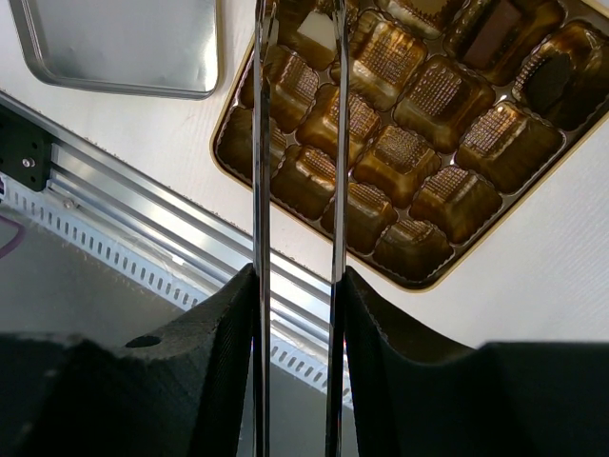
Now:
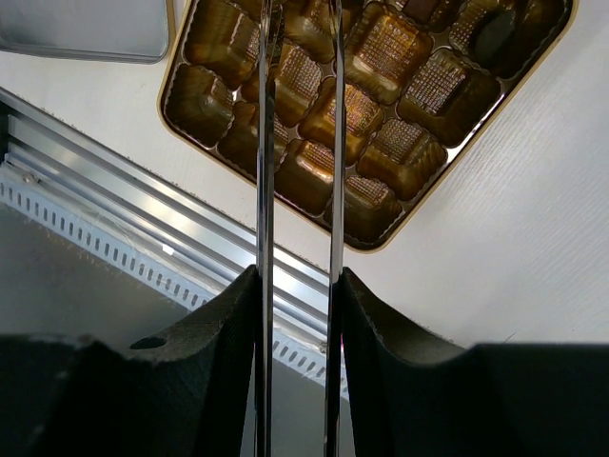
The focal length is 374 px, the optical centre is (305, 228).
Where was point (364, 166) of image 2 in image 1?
[416, 208]
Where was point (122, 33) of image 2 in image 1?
[169, 70]
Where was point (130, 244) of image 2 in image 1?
[167, 269]
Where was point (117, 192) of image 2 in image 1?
[156, 220]
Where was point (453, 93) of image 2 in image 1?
[504, 135]
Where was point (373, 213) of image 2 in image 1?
[418, 249]
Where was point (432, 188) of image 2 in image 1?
[487, 232]
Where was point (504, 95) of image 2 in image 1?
[567, 146]
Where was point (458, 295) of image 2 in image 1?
[499, 328]
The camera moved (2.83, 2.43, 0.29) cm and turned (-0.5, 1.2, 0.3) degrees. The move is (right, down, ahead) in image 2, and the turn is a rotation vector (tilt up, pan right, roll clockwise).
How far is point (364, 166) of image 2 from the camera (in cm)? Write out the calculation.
In image 1: (416, 208)
Lens distortion: small
With the camera's turn undone = (416, 208) rotated by (0.5, -1.2, -0.3) degrees = (407, 204)
Shift in x = 407 - 364 = 43 px
Pixels from centre = 407 - 305 = 102 px
Depth = (focal length × move right - pixels from centre × move ahead) / shift = (374 × 2.83 - 102 × 0.29) / 43 = (1058.42 - 29.58) / 43 = 1028.84 / 43 = 23.9 cm
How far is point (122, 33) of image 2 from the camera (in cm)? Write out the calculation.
In image 1: (169, 70)
Lens distortion: small
With the camera's turn undone = (169, 70) rotated by (0.5, -1.2, -0.3) degrees = (159, 66)
Shift in x = 159 - 122 = 37 px
Pixels from centre = 159 - 305 = -146 px
Depth = (focal length × move right - pixels from centre × move ahead) / shift = (374 × 2.83 - (-146) × 0.29) / 37 = (1058.42 - (-42.34)) / 37 = 1100.76 / 37 = 29.8 cm
